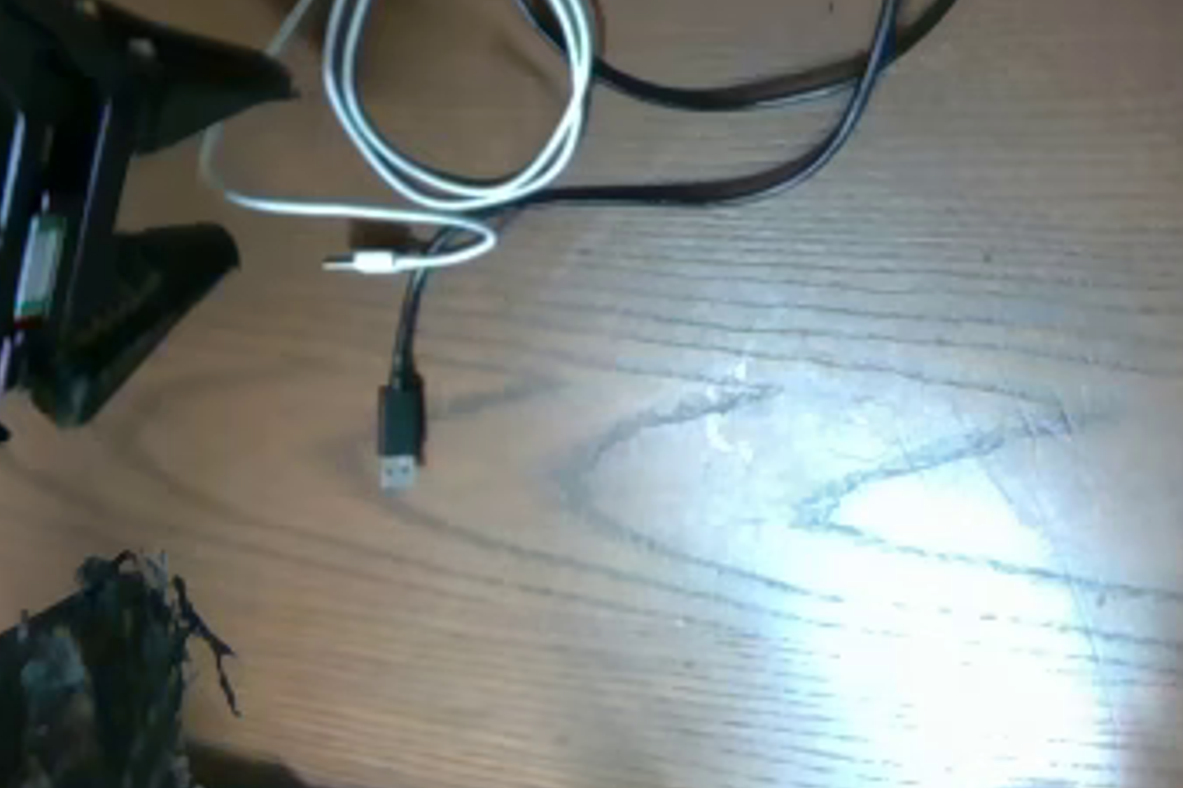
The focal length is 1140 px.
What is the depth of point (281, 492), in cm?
47.0
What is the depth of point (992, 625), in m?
0.401
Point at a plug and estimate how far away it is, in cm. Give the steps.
Pixel: (404, 394)
Opposite edges: (402, 372), (402, 488)
Apparent size = 488 - 372 = 116 px
Actual size ≈ 4.8 cm
Depth = focal length * actual size / apparent size = 1140 * 4.8 / 116 = 47.2 cm
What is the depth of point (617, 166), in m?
0.397
